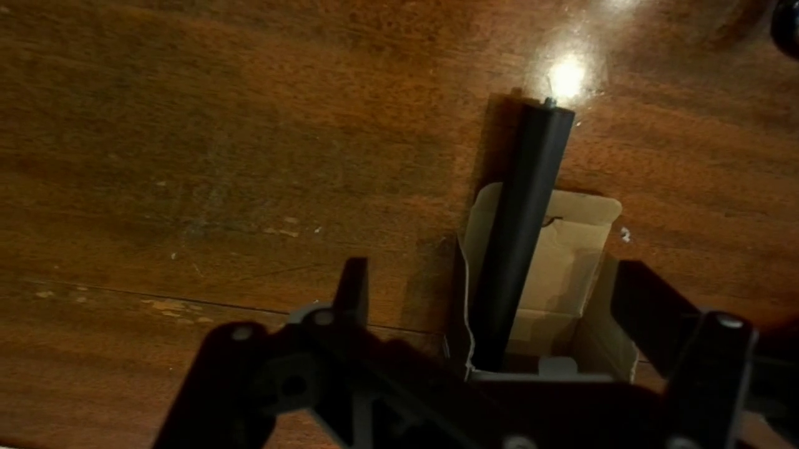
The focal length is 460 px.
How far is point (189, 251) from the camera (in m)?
0.271
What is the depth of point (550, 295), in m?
0.290
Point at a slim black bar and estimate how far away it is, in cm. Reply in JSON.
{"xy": [521, 218], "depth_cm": 23.5}
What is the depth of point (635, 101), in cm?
24.7
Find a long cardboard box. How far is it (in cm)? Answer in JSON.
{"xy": [565, 268], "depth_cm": 28.3}
